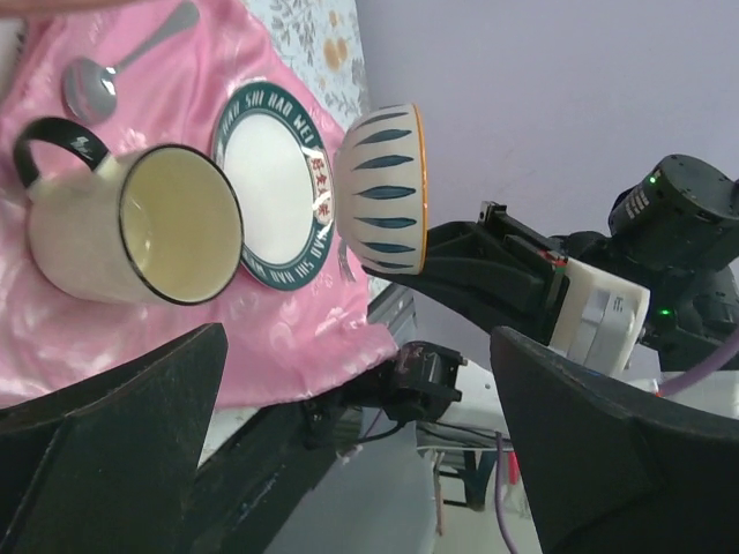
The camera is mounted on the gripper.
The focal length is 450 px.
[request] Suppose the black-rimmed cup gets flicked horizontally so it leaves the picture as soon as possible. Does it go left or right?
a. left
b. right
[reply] a. left
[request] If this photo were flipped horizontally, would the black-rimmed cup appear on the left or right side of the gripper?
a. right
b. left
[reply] a. right
